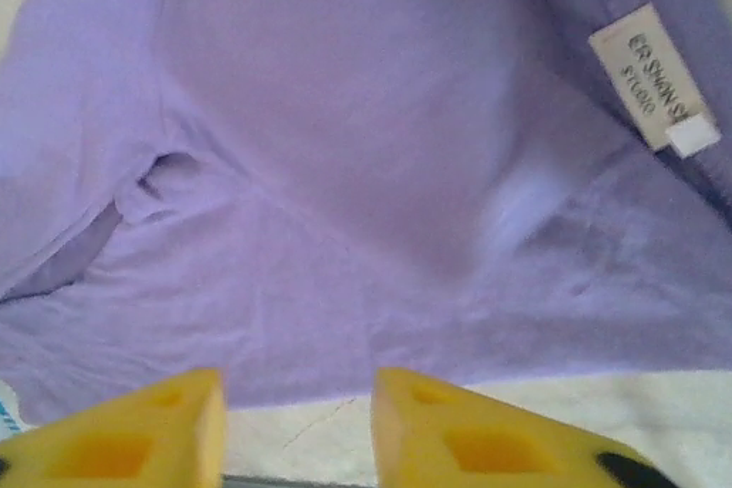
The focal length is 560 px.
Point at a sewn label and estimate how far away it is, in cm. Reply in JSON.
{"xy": [650, 74], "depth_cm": 15.6}
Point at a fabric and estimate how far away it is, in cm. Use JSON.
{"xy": [314, 64], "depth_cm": 18.9}
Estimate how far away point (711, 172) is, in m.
0.159
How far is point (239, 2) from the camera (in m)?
0.193
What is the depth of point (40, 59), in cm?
26.7
